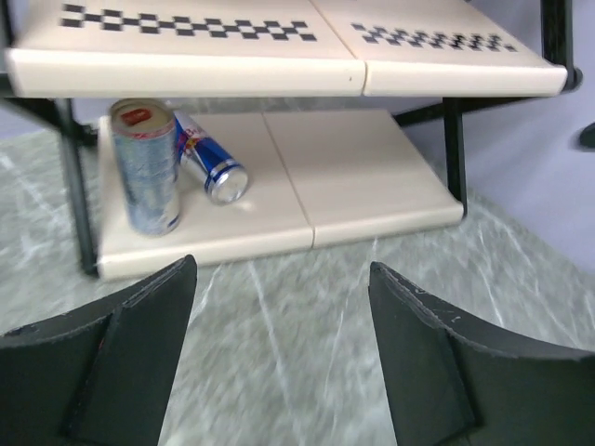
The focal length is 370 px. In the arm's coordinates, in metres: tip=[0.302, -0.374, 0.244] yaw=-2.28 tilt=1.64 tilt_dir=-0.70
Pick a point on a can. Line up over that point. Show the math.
Can: pixel (143, 125)
Where the gripper would land: (237, 423)
Offset right in the picture ≈ -0.111 m
Offset up in the picture ≈ 0.174 m
Picture right, in the arm's axes = (cos(yaw), sin(yaw)) = (cos(-2.28), sin(-2.28)) = (-0.651, -0.759)
Picture up, in the arm's axes = (-sin(yaw), cos(yaw)) = (0.759, -0.651)
Move = offset right × picture right + offset up × picture up = -0.111 × (-0.651, -0.759) + 0.174 × (0.759, -0.651) = (0.204, -0.029) m
New position = tip + move = (0.302, -0.374) + (0.204, -0.029) = (0.506, -0.403) m
Distance to move = √(0.204² + (-0.029)²) = 0.206 m
Lined up already (within 0.02 m)? 0.206 ≥ 0.02, so no
